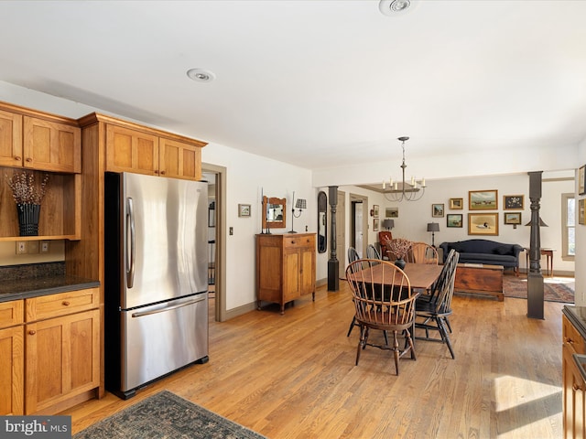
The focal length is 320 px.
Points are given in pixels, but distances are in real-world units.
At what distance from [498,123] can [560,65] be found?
1.28 meters

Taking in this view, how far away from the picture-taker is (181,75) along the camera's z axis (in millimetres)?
2305

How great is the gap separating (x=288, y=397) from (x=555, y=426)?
1.80 metres

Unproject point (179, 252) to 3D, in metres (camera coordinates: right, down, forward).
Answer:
(-1.01, 0.30, 2.85)

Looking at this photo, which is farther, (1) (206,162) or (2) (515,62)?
(1) (206,162)

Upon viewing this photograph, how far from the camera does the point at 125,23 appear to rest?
1.71 metres

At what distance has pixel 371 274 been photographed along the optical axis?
10.4ft

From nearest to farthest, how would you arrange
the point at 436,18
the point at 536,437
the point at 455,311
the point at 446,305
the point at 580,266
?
the point at 436,18
the point at 536,437
the point at 446,305
the point at 580,266
the point at 455,311

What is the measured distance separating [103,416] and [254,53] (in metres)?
2.66

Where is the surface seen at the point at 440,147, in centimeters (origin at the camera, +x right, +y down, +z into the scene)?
(204, -99, 446)

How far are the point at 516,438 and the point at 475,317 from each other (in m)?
2.83

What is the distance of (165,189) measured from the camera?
2.74 meters

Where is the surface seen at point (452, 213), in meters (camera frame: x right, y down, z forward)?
(4.57, -0.17, 9.21)

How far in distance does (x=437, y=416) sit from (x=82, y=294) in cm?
269

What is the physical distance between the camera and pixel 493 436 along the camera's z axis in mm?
2037

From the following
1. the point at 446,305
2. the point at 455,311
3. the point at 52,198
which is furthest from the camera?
the point at 455,311

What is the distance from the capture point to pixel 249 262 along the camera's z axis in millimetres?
4863

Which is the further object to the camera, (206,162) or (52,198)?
(206,162)

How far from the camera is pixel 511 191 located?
8.44m

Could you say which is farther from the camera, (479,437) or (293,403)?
(293,403)

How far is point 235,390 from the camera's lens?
2607 mm

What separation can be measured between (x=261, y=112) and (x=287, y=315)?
114 inches

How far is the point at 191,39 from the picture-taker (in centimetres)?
186
